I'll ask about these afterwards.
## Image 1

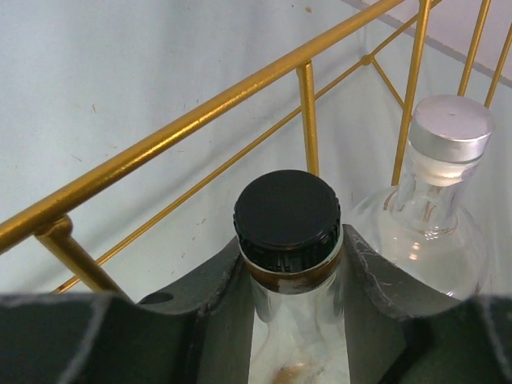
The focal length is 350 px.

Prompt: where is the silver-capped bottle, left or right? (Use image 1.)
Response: Right.

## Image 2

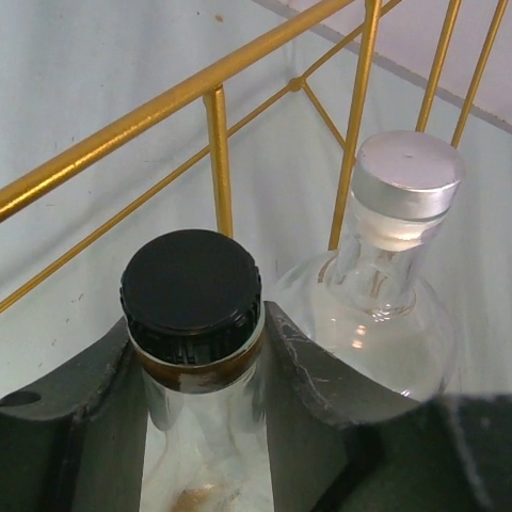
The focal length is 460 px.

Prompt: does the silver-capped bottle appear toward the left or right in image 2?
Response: Right.

